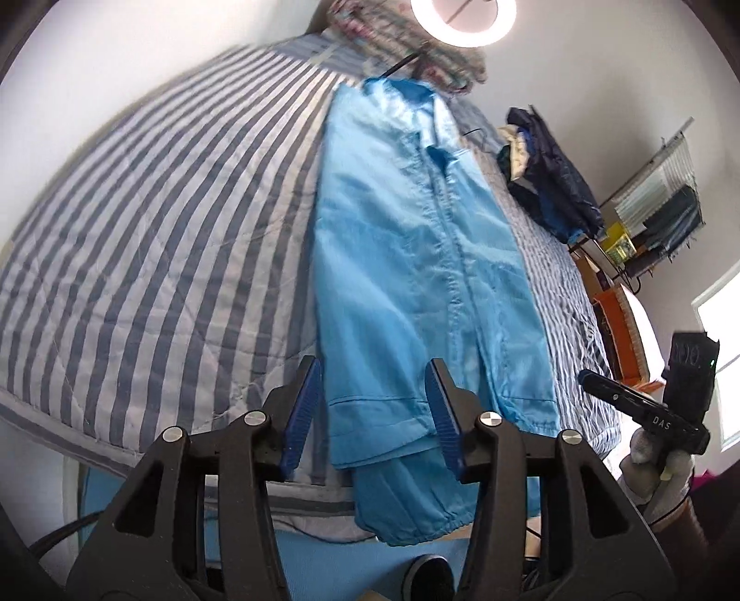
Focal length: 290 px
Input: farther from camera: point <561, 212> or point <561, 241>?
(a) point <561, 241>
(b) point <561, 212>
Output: (a)
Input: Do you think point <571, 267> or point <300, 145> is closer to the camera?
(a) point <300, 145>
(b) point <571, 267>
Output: (a)
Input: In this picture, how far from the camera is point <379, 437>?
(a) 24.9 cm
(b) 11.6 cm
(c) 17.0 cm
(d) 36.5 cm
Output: (c)
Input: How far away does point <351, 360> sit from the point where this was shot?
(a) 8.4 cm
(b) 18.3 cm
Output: (b)
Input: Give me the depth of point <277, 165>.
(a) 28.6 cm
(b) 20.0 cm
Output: (a)
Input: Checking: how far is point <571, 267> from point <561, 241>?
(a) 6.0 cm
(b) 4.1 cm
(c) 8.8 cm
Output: (c)
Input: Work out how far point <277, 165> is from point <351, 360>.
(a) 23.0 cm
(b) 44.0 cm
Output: (a)
